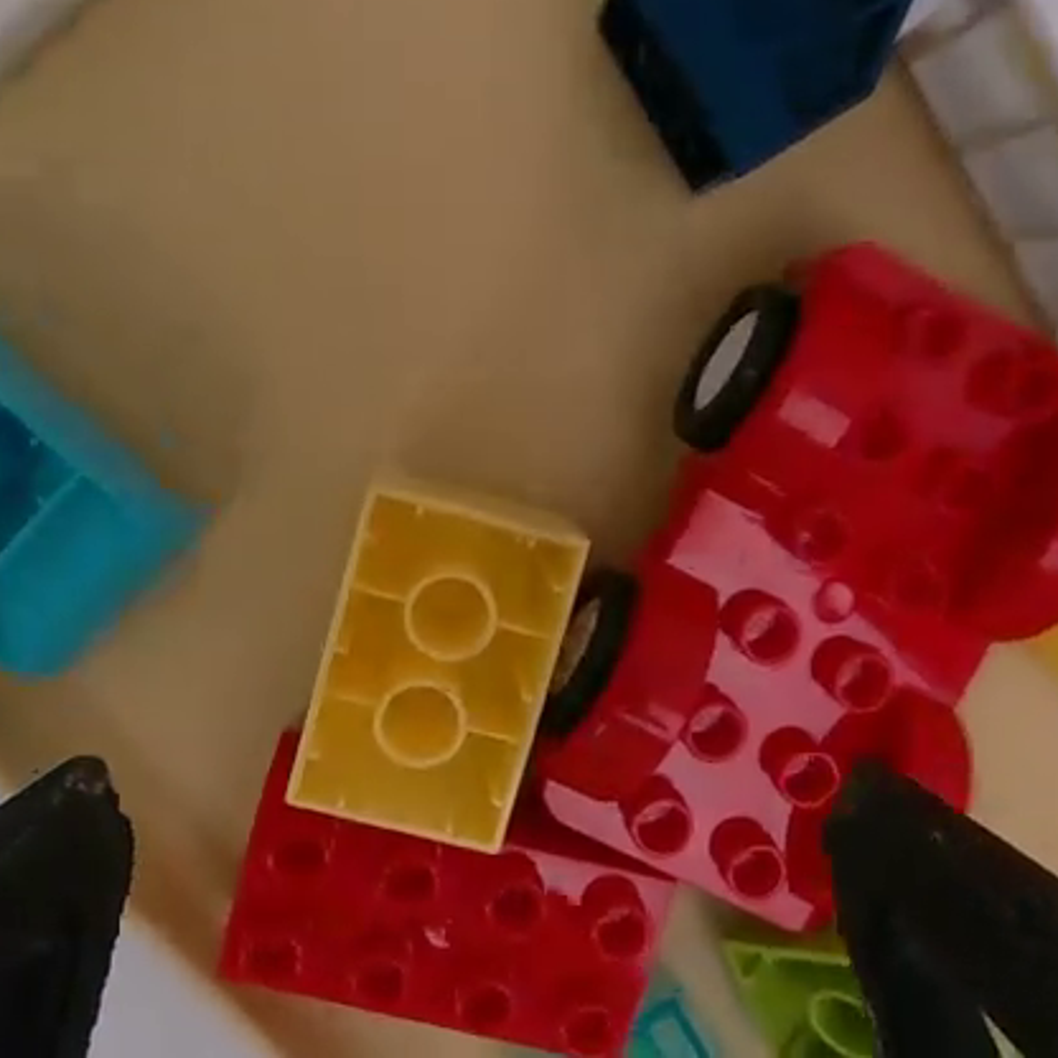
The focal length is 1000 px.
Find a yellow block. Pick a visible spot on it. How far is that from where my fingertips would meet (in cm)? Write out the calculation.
Where the fingertips would meet: pixel (472, 817), depth: about 9.5 cm
Yellow block: pixel (459, 581), depth: about 14.2 cm
Forward = object depth - fingertip depth = 14.2 - 9.5 = 4.7 cm
Right of the fingertips: about -0.2 cm
Down from the fingertips: about -1.7 cm
Straight-line distance = sqrt(forward^2 + right^2 + down^2) = sqrt(4.7^2 + (-0.2)^2 + (-1.7)^2) = 5.0 cm
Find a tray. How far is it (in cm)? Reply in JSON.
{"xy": [329, 207], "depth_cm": 15.8}
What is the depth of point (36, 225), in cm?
15.6
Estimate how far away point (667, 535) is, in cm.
14.7
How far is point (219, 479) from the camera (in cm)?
16.1
